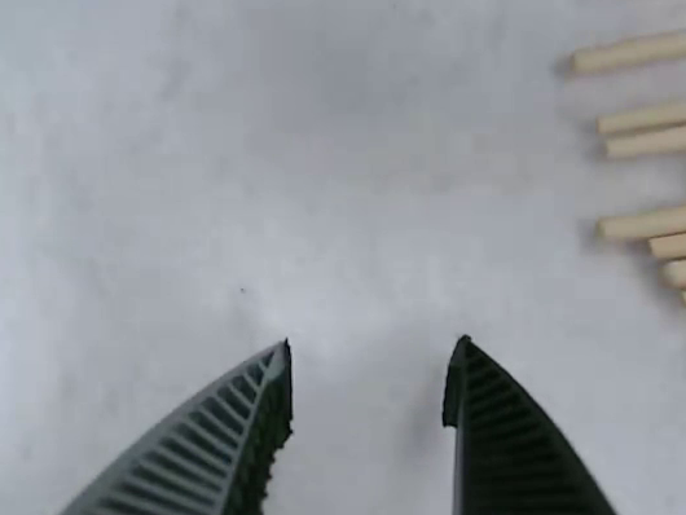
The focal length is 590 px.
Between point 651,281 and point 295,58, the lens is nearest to point 651,281.
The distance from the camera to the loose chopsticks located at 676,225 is 116 millimeters.
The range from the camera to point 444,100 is 134 millimeters.
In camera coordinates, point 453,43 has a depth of 134 millimeters.
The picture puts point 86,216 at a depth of 154 millimeters.
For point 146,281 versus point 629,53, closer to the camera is point 629,53.
